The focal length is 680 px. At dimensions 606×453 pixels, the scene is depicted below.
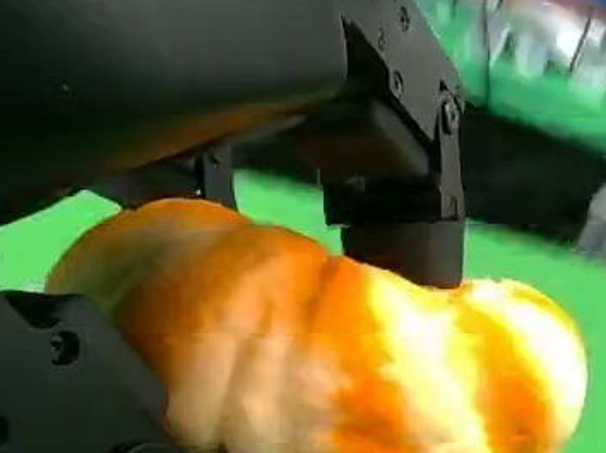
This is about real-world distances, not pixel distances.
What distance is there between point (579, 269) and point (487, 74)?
1.282 ft

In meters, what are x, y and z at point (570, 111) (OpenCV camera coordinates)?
(0.332, -0.143, 0.824)

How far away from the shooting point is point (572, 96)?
2.701ft

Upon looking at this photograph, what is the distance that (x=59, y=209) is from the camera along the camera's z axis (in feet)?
1.202

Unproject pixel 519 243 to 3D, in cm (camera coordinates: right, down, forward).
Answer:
(16.7, 1.3, 50.9)

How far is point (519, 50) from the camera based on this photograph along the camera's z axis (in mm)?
848

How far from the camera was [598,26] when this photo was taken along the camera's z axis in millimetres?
873

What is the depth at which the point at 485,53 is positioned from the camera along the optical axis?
0.824 meters

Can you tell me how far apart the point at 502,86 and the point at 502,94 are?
0.010 metres

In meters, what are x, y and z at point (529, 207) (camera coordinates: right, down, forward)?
(0.299, -0.025, 0.876)

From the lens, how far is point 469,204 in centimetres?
87.7

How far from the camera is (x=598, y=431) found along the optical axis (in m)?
0.297

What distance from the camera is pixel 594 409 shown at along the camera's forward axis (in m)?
0.314

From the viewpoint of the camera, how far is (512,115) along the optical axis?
835mm
